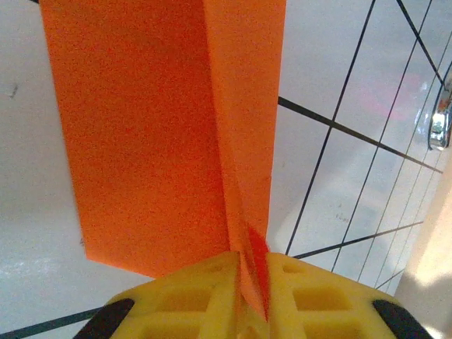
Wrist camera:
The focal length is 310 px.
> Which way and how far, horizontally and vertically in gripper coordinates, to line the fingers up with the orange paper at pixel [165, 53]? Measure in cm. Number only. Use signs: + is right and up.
[-2.9, 5.7]
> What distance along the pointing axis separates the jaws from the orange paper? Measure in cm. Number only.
3.6
